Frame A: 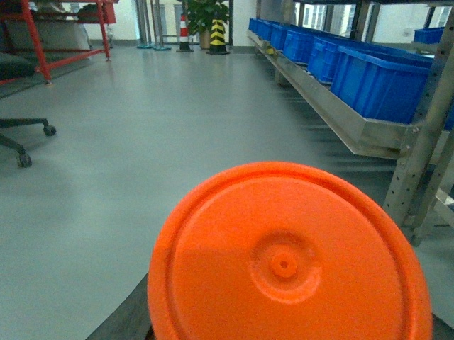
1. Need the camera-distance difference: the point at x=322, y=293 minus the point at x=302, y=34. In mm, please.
-1482
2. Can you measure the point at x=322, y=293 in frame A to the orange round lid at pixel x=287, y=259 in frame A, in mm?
11
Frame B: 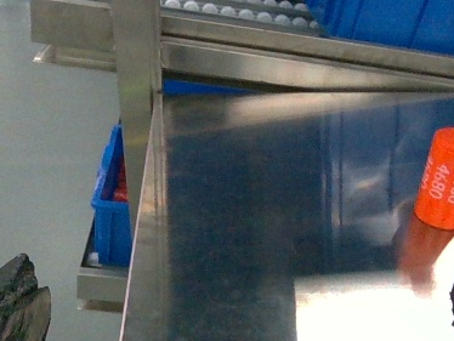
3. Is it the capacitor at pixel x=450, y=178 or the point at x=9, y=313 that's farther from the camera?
capacitor at pixel x=450, y=178
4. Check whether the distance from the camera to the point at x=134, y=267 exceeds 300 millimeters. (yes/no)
yes
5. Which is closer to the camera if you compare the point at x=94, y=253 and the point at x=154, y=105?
point at x=154, y=105
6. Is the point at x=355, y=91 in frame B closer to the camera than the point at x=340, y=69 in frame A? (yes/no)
yes
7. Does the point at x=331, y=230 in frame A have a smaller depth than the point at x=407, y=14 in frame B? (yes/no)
yes
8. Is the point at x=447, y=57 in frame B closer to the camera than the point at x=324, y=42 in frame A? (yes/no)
yes
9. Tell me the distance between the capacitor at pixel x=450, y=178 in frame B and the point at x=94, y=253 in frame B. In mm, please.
841
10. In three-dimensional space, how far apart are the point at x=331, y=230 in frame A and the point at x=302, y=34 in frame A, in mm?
1719
